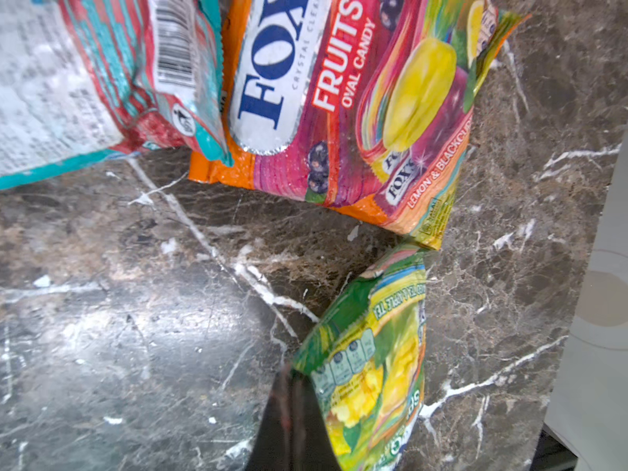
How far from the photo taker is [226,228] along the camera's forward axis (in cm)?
14.9

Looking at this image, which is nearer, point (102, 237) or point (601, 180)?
point (102, 237)

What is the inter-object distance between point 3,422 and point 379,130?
24.4 cm

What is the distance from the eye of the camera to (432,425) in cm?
24.5

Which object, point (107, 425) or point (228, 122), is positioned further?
point (107, 425)

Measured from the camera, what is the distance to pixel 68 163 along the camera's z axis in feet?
0.326

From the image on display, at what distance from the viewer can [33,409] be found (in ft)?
0.430

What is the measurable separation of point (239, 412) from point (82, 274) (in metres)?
0.126

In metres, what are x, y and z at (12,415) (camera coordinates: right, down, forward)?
(-0.161, 0.090, 0.128)

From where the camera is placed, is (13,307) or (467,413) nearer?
(13,307)

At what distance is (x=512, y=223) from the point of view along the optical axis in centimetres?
22.8

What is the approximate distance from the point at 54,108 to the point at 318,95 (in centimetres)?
10.3

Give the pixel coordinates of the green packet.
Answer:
(373,358)

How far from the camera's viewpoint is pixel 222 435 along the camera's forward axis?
0.174 meters

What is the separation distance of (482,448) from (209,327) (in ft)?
0.978

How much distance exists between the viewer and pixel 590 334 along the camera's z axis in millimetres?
333

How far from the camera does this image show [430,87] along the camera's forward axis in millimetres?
136

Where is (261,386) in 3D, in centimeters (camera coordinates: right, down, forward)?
(-3.6, 9.6, 17.7)
